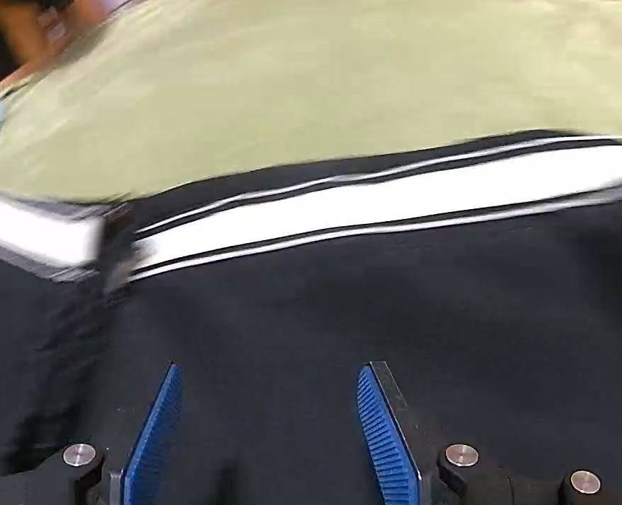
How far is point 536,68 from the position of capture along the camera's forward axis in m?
0.376

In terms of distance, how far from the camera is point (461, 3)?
1.782ft

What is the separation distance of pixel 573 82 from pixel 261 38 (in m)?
0.421

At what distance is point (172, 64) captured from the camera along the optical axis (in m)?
0.585

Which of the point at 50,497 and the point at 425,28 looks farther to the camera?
the point at 425,28

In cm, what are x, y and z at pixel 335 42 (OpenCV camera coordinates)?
(3.5, -26.2, 50.1)

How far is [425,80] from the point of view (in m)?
0.387

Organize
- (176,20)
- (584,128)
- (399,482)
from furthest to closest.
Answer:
(176,20)
(584,128)
(399,482)

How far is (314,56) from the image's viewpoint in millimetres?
477

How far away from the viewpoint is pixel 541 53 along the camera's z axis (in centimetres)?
39.9

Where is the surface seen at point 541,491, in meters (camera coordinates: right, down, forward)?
(0.047, 0.047, 0.069)

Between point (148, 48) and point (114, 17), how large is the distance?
0.464 metres

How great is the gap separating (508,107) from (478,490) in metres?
0.342

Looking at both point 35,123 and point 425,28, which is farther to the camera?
point 35,123

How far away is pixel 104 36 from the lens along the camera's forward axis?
0.905m

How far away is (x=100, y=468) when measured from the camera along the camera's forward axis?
0.071 m

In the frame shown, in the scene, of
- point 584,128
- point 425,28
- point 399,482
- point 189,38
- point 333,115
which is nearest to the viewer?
point 399,482

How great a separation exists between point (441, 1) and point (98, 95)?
54.0cm

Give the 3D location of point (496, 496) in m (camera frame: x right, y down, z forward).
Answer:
(0.035, 0.044, 0.065)

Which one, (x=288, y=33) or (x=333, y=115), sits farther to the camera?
(x=288, y=33)

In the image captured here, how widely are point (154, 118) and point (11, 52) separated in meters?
0.746

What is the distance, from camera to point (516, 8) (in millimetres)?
510

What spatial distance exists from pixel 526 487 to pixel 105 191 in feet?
1.271
